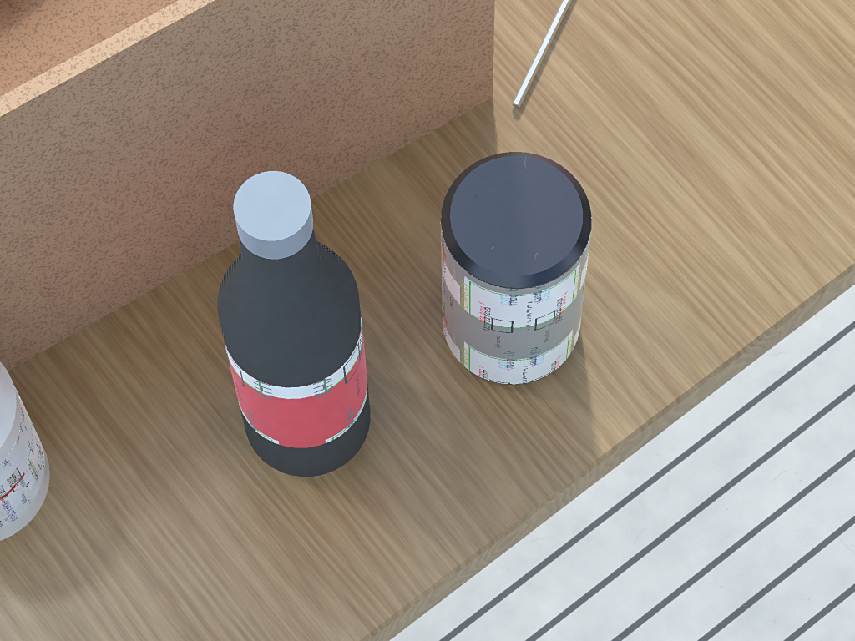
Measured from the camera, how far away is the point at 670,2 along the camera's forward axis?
4.038 feet

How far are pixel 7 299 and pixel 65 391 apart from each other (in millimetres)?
74

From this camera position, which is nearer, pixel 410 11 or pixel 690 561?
pixel 410 11

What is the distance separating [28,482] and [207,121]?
18.6 cm

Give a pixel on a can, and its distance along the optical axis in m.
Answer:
[513, 266], 1.040 m

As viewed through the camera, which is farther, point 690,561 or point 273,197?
point 690,561

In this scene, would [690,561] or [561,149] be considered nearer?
[561,149]

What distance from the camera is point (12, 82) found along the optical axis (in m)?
1.21

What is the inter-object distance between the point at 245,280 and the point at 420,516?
0.19 m

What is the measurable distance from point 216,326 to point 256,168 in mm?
85

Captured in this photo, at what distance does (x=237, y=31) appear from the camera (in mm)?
1012

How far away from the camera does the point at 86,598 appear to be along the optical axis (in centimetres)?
111.1

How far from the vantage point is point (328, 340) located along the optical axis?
3.291ft

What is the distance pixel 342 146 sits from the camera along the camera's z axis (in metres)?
1.16

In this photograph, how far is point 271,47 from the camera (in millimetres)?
1040

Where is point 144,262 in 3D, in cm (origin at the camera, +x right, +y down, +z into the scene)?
(-13.4, -2.8, 114.3)

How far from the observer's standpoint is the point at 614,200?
3.895 feet

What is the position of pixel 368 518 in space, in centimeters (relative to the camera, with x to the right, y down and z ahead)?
(-2.7, 9.3, 112.5)
